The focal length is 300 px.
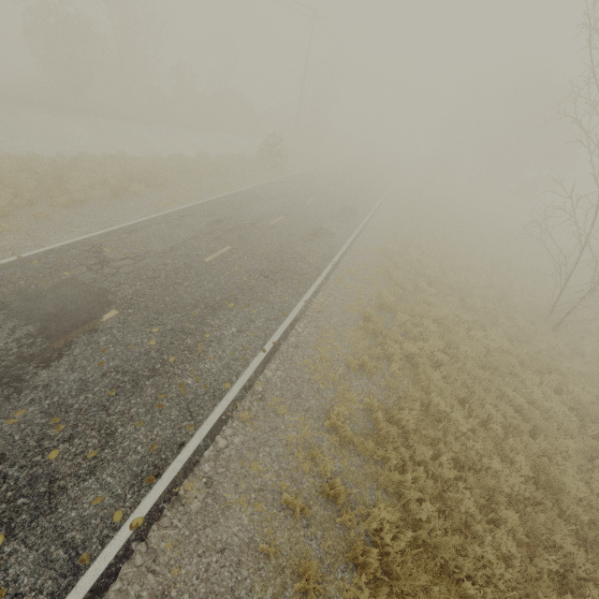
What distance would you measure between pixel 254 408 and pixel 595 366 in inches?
552

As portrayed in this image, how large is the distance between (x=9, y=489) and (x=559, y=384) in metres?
14.5

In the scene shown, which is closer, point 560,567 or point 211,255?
point 560,567

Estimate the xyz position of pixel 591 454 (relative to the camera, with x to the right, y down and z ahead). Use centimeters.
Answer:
(781, 415, 802)

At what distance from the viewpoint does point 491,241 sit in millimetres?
24188

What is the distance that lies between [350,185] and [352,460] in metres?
23.7

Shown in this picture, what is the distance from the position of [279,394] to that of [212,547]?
10.1 feet

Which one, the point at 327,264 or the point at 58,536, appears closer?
the point at 58,536

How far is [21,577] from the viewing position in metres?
3.69

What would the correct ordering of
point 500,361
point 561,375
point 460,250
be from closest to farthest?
point 500,361 → point 561,375 → point 460,250

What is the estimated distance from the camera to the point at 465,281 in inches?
605

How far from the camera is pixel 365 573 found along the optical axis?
4.65 metres

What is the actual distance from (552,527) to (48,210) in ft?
55.0

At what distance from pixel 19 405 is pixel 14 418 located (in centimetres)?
25

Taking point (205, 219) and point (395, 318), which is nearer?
point (395, 318)

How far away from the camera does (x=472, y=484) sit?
6.35 m

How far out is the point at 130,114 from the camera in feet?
87.4

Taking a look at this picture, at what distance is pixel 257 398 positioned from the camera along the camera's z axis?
6.82m

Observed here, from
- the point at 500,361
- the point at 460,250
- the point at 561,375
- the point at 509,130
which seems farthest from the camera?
the point at 509,130

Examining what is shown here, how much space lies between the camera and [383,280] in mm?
13375

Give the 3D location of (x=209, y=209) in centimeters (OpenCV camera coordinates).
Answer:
(-426, -426, 1413)

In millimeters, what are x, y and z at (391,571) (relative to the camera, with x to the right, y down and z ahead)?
(1507, 4443, 4895)
